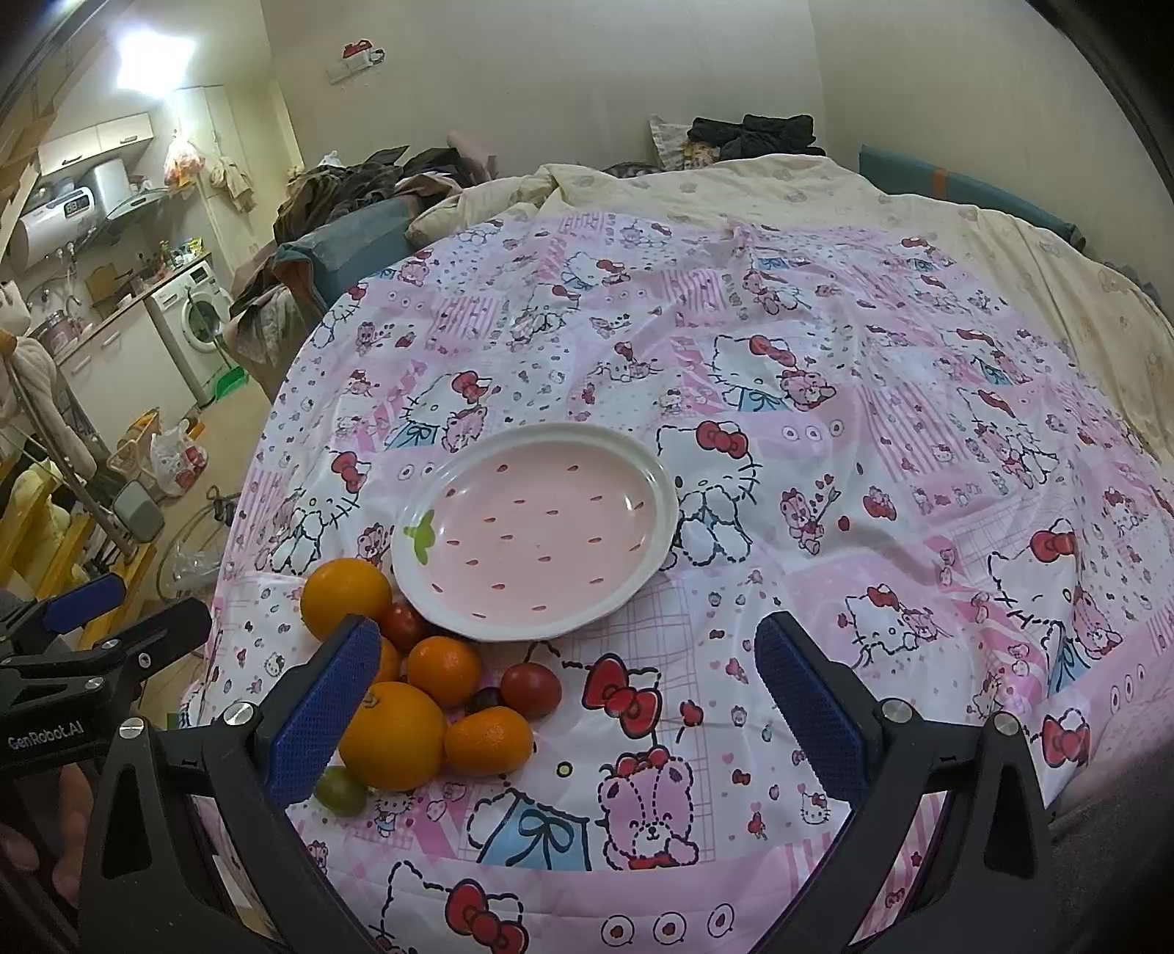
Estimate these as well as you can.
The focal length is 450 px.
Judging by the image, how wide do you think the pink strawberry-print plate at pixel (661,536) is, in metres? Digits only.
0.19
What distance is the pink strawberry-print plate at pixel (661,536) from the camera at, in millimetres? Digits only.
276
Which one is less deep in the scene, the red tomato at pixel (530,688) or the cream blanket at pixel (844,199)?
red tomato
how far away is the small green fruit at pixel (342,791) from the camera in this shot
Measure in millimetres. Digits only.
175
